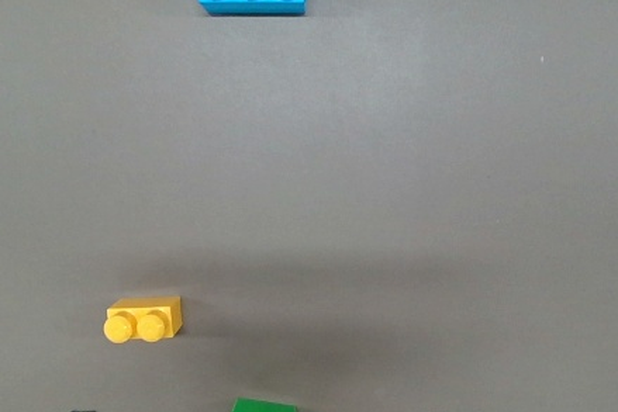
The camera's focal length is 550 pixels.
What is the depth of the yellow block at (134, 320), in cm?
50.7
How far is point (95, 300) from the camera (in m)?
0.558
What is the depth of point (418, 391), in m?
0.560
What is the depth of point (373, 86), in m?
0.521
